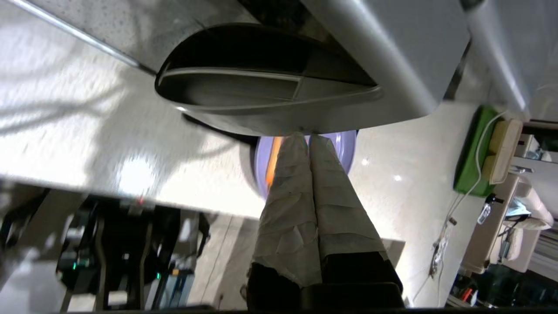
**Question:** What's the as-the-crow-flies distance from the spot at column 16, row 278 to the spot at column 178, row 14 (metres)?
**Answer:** 0.867 metres

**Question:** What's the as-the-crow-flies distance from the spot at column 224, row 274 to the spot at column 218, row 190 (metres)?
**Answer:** 1.202 metres

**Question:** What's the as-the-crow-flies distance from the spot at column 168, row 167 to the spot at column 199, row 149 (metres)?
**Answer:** 0.041 metres

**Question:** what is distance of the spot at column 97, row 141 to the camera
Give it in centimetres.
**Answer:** 27.8 centimetres

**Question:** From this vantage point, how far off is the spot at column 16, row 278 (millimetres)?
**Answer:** 740 millimetres

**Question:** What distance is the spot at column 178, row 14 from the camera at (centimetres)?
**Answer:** 28.8 centimetres

